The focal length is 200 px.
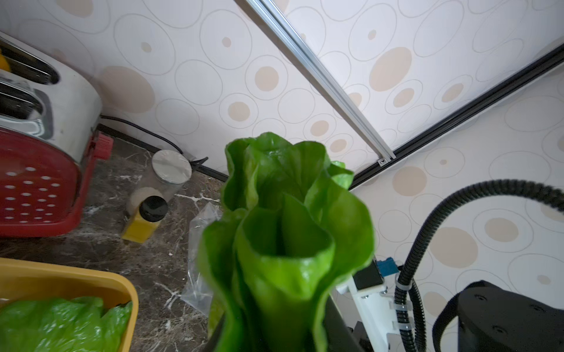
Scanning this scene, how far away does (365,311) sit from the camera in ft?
0.61

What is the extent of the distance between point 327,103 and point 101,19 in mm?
505

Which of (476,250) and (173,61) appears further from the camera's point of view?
(476,250)

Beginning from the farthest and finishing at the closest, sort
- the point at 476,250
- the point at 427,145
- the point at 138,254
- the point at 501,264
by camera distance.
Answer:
the point at 427,145
the point at 476,250
the point at 501,264
the point at 138,254

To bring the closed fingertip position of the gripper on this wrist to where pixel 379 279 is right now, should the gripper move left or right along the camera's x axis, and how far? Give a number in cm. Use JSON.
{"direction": "right", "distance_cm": 9.5}

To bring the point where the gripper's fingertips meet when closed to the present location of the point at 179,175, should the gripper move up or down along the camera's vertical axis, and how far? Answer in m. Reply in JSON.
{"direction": "up", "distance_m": 0.051}

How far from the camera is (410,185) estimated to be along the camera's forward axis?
2.293 feet

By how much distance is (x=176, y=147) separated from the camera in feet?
1.88

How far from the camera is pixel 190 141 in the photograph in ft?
1.90

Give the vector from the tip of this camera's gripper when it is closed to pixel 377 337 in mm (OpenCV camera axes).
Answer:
(90, 89, 85)

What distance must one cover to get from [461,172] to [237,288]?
0.79 meters

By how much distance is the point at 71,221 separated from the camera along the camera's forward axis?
0.32 metres

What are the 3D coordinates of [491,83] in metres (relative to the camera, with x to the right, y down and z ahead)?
(0.625, -0.254, 0.581)

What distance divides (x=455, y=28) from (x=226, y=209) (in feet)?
2.15

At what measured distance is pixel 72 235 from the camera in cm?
33.3

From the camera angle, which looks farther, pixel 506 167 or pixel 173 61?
pixel 506 167

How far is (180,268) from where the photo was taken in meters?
0.43

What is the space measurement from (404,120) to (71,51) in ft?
2.81

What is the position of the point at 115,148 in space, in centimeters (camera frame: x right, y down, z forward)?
(-38.1, -5.9, 45.8)

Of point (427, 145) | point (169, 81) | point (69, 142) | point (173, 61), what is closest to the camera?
point (69, 142)

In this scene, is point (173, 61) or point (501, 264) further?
point (501, 264)

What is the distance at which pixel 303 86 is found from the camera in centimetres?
51.1

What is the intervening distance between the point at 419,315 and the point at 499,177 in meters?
0.59

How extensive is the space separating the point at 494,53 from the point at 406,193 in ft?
1.37

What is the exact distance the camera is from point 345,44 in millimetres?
447

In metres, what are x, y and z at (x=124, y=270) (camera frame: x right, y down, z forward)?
(-0.282, 0.162, 0.359)

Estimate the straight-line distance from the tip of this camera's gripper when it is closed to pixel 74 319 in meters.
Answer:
0.29
